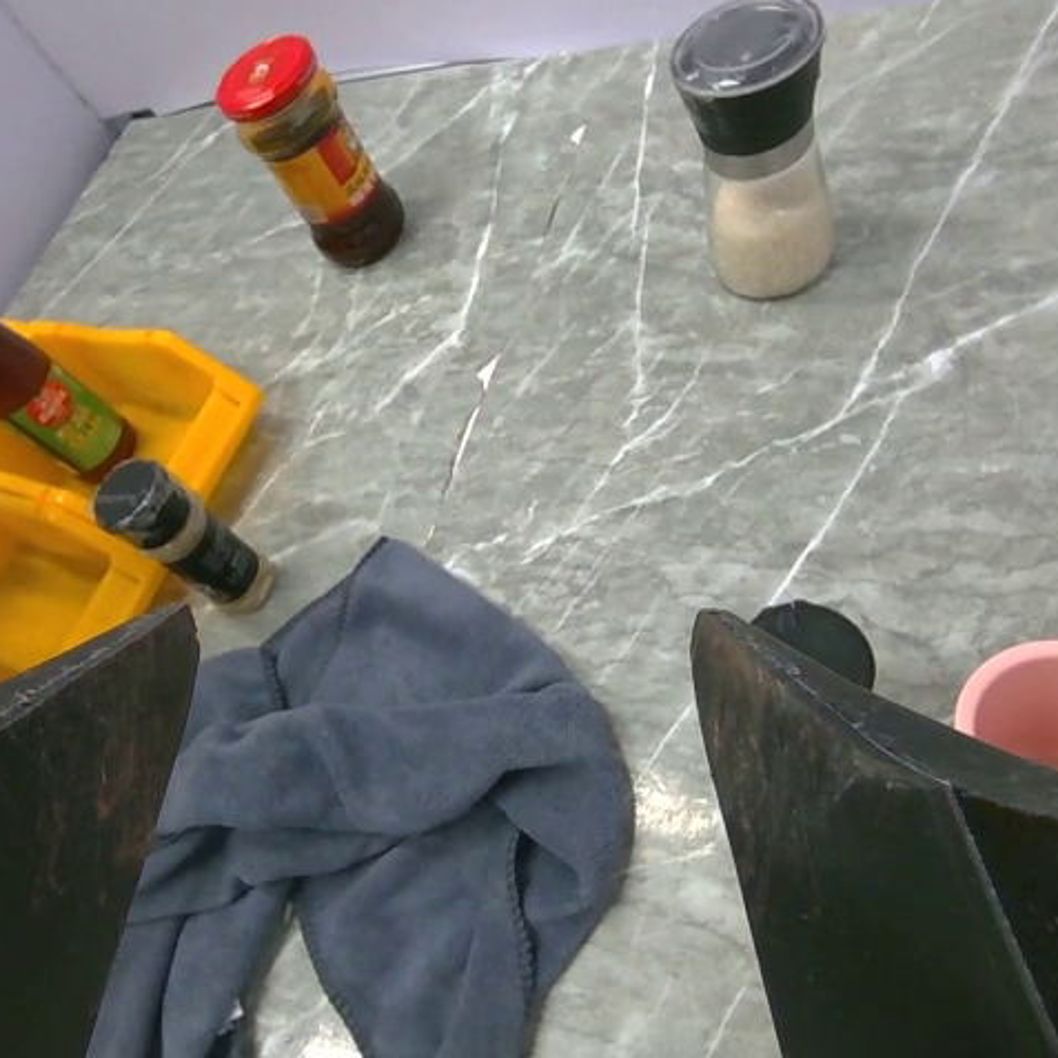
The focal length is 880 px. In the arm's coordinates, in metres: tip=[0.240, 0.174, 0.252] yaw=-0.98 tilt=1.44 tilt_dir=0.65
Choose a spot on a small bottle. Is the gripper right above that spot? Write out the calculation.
Small bottle: pixel (278, 94)
Going straight down, the gripper lands at: (709, 868)
Error right in the picture ≈ -0.159 m
Error up in the picture ≈ 0.400 m
Picture right, in the arm's axes = (cos(yaw), sin(yaw)) = (cos(-0.98), sin(-0.98)) = (0.557, -0.830)
Picture up, in the arm's axes = (-sin(yaw), cos(yaw)) = (0.830, 0.557)
Move = error right · picture right + error up · picture up = -0.159 · (0.557, -0.830) + 0.400 · (0.830, 0.557) = (0.243, 0.355) m
Goal = tip + move = (0.240, 0.174) + (0.243, 0.355) = (0.483, 0.529) m
Length of the move = √(0.243² + 0.355²) = 0.430 m
Lined up (within 0.02 m)? 0.430 ≥ 0.02, so no
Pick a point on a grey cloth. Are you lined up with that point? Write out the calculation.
Grey cloth: pixel (400, 768)
Going straight down, the gripper lands at: (709, 868)
Error right in the picture ≈ -0.121 m
Error up in the picture ≈ 0.045 m
Picture right, in the arm's axes = (cos(yaw), sin(yaw)) = (cos(-0.98), sin(-0.98)) = (0.557, -0.830)
Picture up, in the arm's axes = (-sin(yaw), cos(yaw)) = (0.830, 0.557)
Move = error right · picture right + error up · picture up = -0.121 · (0.557, -0.830) + 0.045 · (0.830, 0.557) = (-0.030, 0.125) m
Goal = tip + move = (0.240, 0.174) + (-0.030, 0.125) = (0.210, 0.299) m
Length of the move = √((-0.030)² + 0.125²) = 0.129 m
Lined up (within 0.02 m)? 0.129 ≥ 0.02, so no
